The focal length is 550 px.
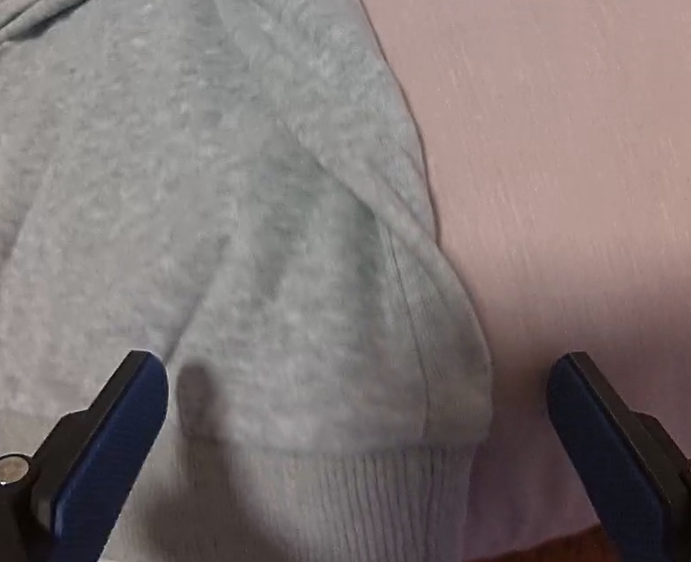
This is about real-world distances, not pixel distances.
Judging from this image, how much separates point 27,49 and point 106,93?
0.090 m

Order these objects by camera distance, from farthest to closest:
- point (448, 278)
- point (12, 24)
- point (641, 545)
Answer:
point (12, 24) > point (448, 278) > point (641, 545)

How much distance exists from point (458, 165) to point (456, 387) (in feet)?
0.184

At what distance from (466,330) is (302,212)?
0.050 meters

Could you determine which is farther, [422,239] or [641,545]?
[422,239]

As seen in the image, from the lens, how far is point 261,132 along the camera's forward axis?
0.503 feet

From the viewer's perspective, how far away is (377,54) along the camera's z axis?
0.150m

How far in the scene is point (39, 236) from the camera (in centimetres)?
17.5

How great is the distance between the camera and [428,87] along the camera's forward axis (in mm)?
143

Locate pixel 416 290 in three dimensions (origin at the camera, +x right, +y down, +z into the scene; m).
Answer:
(0.016, 0.002, 0.121)

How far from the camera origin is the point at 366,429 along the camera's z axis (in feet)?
0.349

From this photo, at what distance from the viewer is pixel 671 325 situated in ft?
0.347

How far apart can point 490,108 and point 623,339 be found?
0.068m

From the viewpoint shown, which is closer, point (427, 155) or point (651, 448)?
point (651, 448)

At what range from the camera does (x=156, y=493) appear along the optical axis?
123 mm

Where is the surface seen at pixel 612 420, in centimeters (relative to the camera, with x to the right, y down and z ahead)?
(4.5, 2.5, 8.5)

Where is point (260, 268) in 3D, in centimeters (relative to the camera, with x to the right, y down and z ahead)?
(-2.1, -0.3, 13.2)

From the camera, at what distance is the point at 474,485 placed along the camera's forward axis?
111 millimetres

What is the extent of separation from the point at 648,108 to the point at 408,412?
0.096 metres

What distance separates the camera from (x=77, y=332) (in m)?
0.152

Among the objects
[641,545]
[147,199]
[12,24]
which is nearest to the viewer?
[641,545]

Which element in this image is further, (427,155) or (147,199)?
(147,199)

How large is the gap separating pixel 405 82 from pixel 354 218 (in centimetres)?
4.5
